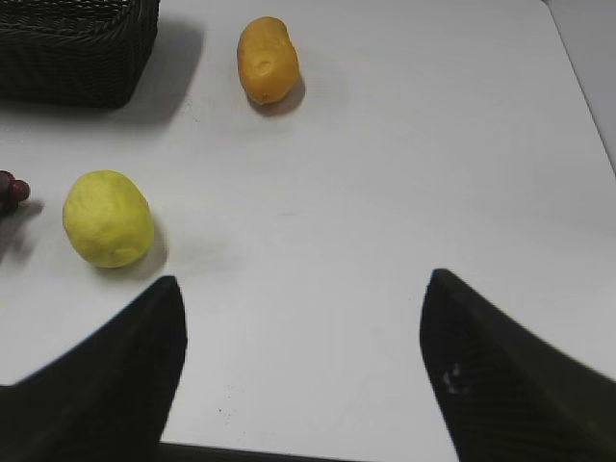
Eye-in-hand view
left or right of the jaws: the yellow lemon-like fruit seen at (109, 218)
Answer in JSON.
=> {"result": "left"}
would 610 millimetres of forward travel leave the gripper short of the orange fruit seen at (268, 60)
Answer in JSON.
=> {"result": false}
What advance is still needed to bring the fingertips level with the yellow lemon-like fruit seen at (109, 218)? I need it in mm. Answer in JSON.
=> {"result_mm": 206}
The orange fruit seen at (268, 60), left or right of the fingertips, and how much? I need it in mm. Answer in JSON. Count right as positive.
=> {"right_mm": -29}
